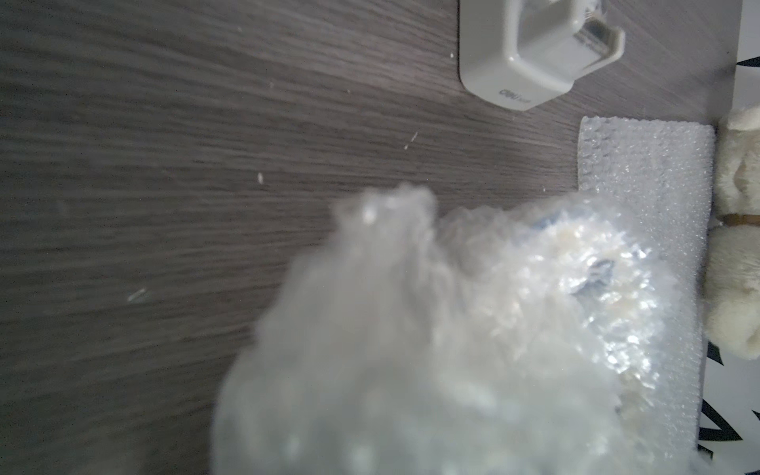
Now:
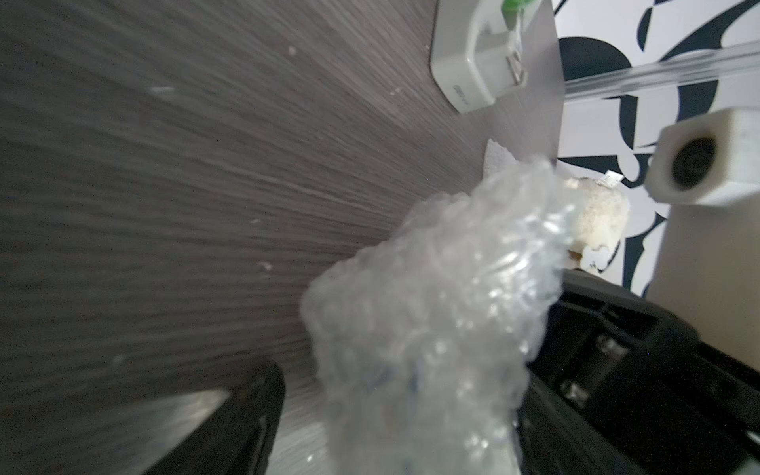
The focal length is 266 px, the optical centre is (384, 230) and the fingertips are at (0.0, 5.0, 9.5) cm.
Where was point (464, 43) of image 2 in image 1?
[501, 40]
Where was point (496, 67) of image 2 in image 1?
[561, 49]
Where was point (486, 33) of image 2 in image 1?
[533, 8]
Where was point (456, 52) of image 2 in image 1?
[492, 55]
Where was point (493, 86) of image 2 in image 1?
[564, 71]
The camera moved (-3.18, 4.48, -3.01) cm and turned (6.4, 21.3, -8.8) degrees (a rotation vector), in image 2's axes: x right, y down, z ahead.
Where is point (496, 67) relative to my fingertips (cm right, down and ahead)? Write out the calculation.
Same point in image 1: (561, 49)
Lens distortion: small
Without the rotation = (561, 49) rotated by (-6.4, -21.3, 8.8) degrees = (454, 129)
Disparity in y = 129 - 67 = 62 px
Pixels from centre = 129 - 230 = -101 px
Depth = (focal length · move down - pixels from centre · move ahead) / disparity = (266 · 4.48 - (-101) · (-3.01)) / 62 = (1191.68 - 304.01) / 62 = 887.67 / 62 = 14.3 cm
Right of the camera ≈ 6.0 cm
Down from the camera ≈ -8.2 cm
Offset = (right, down, depth) - fingertips = (6.0, -8.2, 14.3) - (0.0, 5.0, 9.5) = (6.0, -13.2, 4.8) cm
Would closing now pinch that exact spot? no
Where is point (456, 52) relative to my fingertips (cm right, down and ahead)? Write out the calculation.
Same point in image 1: (492, 55)
Lens distortion: small, but non-square pixels can throw off triangulation
Depth ≈ 14.6 cm
Right of the camera ≈ 3.9 cm
Down from the camera ≈ -9.1 cm
Offset = (right, down, depth) - fingertips = (3.9, -9.1, 14.6) - (0.0, 5.0, 9.5) = (3.9, -14.1, 5.1) cm
Would closing now pinch that exact spot? no
